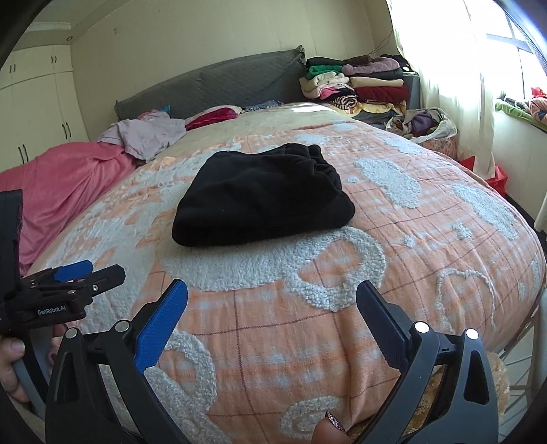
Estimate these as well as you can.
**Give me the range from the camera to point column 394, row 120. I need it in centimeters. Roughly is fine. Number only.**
130

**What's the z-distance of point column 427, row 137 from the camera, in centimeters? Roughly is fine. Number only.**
103

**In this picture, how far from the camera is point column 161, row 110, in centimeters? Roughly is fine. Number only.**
173

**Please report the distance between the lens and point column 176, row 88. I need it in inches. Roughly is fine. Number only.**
67

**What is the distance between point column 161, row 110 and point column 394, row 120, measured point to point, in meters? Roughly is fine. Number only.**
2.18

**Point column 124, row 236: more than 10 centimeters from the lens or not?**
Yep

